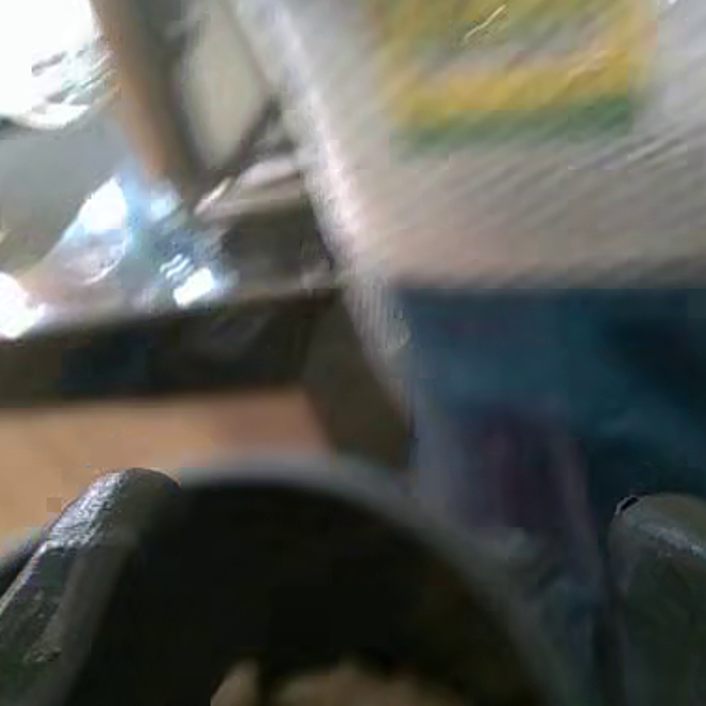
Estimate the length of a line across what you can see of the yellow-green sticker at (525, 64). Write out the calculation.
Actual span: about 7.9 cm
Edges: (384, 64), (647, 64)
Apparent span = 647 - 384 = 263 px
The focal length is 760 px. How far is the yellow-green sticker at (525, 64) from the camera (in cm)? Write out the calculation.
Depth = focal length * actual span / apparent span = 760 * 7.9 / 263 = 22.8 cm
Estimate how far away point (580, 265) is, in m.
0.278
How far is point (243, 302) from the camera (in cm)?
50.3
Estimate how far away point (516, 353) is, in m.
0.336
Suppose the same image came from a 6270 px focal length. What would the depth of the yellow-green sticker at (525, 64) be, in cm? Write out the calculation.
Depth = focal length * actual span / apparent span = 6270 * 7.9 / 263 = 188.3 cm
